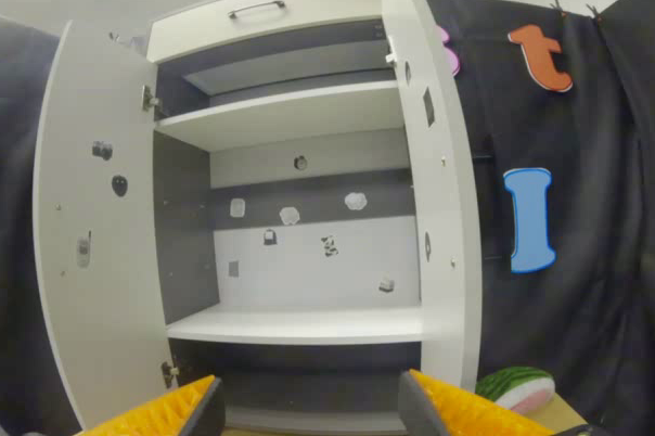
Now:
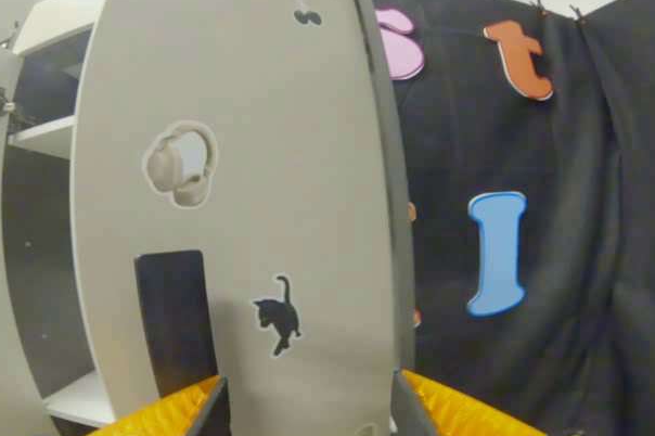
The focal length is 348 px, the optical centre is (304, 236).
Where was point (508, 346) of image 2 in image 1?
[543, 304]
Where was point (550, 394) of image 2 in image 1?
[587, 351]
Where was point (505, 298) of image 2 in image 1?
[539, 259]
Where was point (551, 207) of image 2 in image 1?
[575, 182]
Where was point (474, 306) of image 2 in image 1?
[511, 263]
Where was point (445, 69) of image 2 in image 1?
[477, 71]
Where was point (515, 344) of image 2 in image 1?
[550, 303]
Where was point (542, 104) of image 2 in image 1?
[563, 95]
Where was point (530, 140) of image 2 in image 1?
[553, 125]
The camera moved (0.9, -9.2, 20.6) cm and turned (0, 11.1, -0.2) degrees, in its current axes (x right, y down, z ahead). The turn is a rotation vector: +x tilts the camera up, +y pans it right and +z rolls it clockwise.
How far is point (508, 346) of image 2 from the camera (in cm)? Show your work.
Match in image 1: (543, 304)
Lens distortion: too large to triangulate
Depth ≈ 71.3 cm
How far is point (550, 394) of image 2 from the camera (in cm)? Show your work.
Match in image 1: (587, 351)
Lens distortion: too large to triangulate
Depth ≈ 71.2 cm
